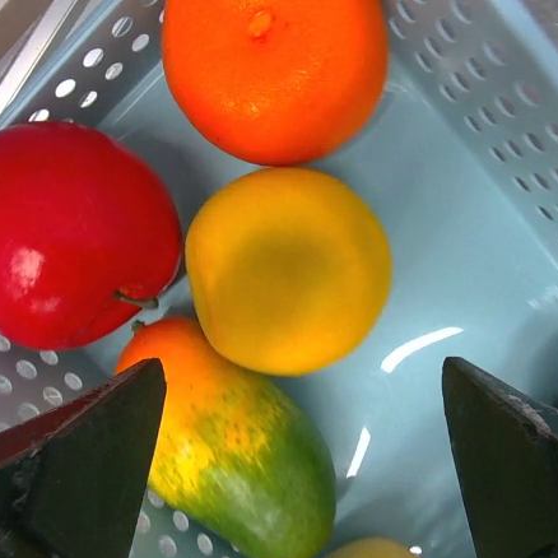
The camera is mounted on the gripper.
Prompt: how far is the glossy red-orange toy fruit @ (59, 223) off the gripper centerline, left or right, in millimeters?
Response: left 74 mm

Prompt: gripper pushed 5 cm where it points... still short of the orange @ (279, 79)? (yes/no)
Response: yes

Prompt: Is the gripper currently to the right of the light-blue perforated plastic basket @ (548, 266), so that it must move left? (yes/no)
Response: no

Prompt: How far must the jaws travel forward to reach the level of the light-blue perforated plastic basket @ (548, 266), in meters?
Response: ~0.07 m

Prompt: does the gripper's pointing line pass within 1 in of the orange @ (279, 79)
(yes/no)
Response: no

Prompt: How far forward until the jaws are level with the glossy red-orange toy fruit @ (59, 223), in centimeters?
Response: ~4 cm

